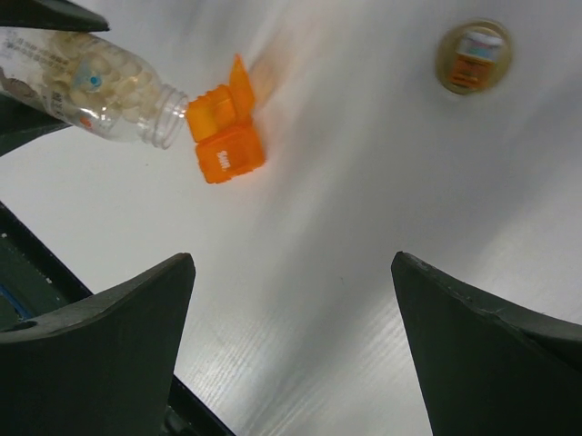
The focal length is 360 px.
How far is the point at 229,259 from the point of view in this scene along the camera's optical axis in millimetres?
276

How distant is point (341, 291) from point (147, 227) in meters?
0.172

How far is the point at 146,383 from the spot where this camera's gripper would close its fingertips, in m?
0.070

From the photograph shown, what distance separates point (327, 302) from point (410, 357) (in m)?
0.065

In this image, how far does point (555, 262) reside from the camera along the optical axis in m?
0.195

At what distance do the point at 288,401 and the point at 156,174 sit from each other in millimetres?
209

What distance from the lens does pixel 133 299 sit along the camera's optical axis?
3.76 inches

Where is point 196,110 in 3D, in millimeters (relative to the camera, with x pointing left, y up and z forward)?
(66, 74, 238)

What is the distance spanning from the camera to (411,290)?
0.128 metres

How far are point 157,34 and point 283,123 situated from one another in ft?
0.410

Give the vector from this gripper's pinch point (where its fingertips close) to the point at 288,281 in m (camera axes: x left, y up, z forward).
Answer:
(0.003, -0.028, 0.110)

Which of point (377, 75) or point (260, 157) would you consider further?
point (260, 157)

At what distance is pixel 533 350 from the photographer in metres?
0.062

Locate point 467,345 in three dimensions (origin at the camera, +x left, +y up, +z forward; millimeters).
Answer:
(-42, -31, 86)

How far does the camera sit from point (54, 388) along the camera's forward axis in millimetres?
65

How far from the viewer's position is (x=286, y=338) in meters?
0.268

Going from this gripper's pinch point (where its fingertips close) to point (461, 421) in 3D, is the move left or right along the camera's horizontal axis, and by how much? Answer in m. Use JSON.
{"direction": "right", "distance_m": 0.044}

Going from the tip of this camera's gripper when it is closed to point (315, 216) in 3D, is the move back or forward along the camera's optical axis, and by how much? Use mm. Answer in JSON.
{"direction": "forward", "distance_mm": 94}

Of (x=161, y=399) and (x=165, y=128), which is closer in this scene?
(x=161, y=399)

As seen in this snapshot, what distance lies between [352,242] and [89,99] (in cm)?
17.6

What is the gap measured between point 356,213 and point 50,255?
320 mm

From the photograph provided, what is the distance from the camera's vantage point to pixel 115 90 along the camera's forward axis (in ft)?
0.639

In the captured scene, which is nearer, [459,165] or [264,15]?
[459,165]

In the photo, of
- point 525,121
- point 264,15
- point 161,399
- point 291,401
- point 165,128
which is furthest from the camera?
point 291,401

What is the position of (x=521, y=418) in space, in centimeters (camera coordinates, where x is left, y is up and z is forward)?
(-4.5, -3.9, 7.0)

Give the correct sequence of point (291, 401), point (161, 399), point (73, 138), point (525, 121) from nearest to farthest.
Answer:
point (161, 399), point (525, 121), point (291, 401), point (73, 138)

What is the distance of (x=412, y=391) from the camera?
0.238 metres
